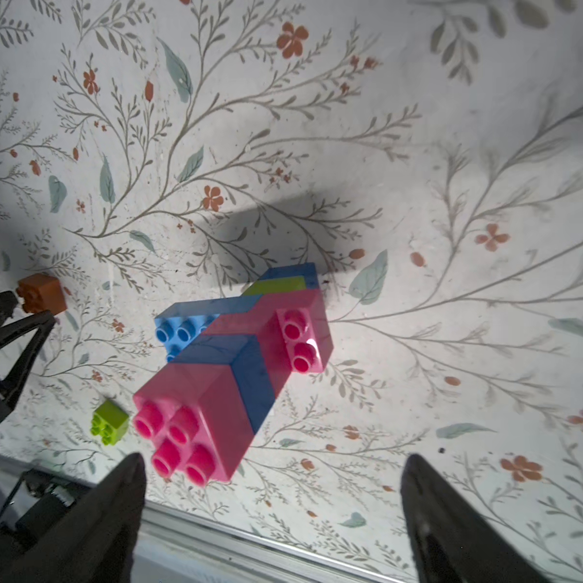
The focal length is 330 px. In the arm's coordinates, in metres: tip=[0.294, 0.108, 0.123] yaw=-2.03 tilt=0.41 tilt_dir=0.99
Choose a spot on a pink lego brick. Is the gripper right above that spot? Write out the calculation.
Pink lego brick: pixel (191, 418)
Spot straight below the gripper: (358, 301)
Gap right in the image ~ -0.031 m
Gap up in the image ~ 0.007 m (measured parallel to the ground, though from here the point appears below the landing spot)
Image right, in the arm's axes = (cos(yaw), sin(yaw)) = (cos(-2.03), sin(-2.03)) = (-0.443, -0.896)
Image up, in the arm's axes = (-sin(yaw), cos(yaw)) = (0.896, -0.443)
Move = gap right * image right + gap up * image up = -0.031 * (-0.443, -0.896) + 0.007 * (0.896, -0.443) = (0.020, 0.025) m
Target = tip + move = (0.294, 0.108) + (0.020, 0.025) = (0.314, 0.133) m
Distance to move = sqrt(0.020**2 + 0.025**2) = 0.032 m
Lined up (within 0.02 m)? 0.032 >= 0.02, so no
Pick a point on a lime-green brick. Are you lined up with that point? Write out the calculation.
Lime-green brick: pixel (111, 420)
Spot straight below the gripper: (358, 301)
Gap right in the image ~ -0.237 m
Gap up in the image ~ -0.174 m
Image right, in the arm's axes = (cos(yaw), sin(yaw)) = (cos(-2.03), sin(-2.03)) = (-0.443, -0.896)
Image up, in the arm's axes = (-sin(yaw), cos(yaw)) = (0.896, -0.443)
Move = gap right * image right + gap up * image up = -0.237 * (-0.443, -0.896) + (-0.174) * (0.896, -0.443) = (-0.051, 0.289) m
Target = tip + move = (0.294, 0.108) + (-0.051, 0.289) = (0.243, 0.397) m
Distance to move = sqrt((-0.051)**2 + 0.289**2) = 0.293 m
Lined up (within 0.02 m)? 0.293 >= 0.02, so no
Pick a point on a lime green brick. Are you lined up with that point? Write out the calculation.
Lime green brick: pixel (288, 284)
Spot straight below the gripper: (358, 301)
Gap right in the image ~ -0.033 m
Gap up in the image ~ 0.016 m
Image right, in the arm's axes = (cos(yaw), sin(yaw)) = (cos(-2.03), sin(-2.03)) = (-0.443, -0.896)
Image up, in the arm's axes = (-sin(yaw), cos(yaw)) = (0.896, -0.443)
Move = gap right * image right + gap up * image up = -0.033 * (-0.443, -0.896) + 0.016 * (0.896, -0.443) = (0.029, 0.022) m
Target = tip + move = (0.294, 0.108) + (0.029, 0.022) = (0.323, 0.130) m
Distance to move = sqrt(0.029**2 + 0.022**2) = 0.036 m
Lined up (within 0.02 m)? 0.036 >= 0.02, so no
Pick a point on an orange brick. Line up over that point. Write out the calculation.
Orange brick: pixel (39, 290)
Spot straight below the gripper: (358, 301)
Gap right in the image ~ -0.278 m
Gap up in the image ~ -0.038 m (measured parallel to the ground, though from here the point appears above the landing spot)
Image right, in the arm's axes = (cos(yaw), sin(yaw)) = (cos(-2.03), sin(-2.03)) = (-0.443, -0.896)
Image up, in the arm's axes = (-sin(yaw), cos(yaw)) = (0.896, -0.443)
Move = gap right * image right + gap up * image up = -0.278 * (-0.443, -0.896) + (-0.038) * (0.896, -0.443) = (0.089, 0.266) m
Target = tip + move = (0.294, 0.108) + (0.089, 0.266) = (0.383, 0.374) m
Distance to move = sqrt(0.089**2 + 0.266**2) = 0.280 m
Lined up before the move (within 0.02 m)? 0.280 >= 0.02, so no
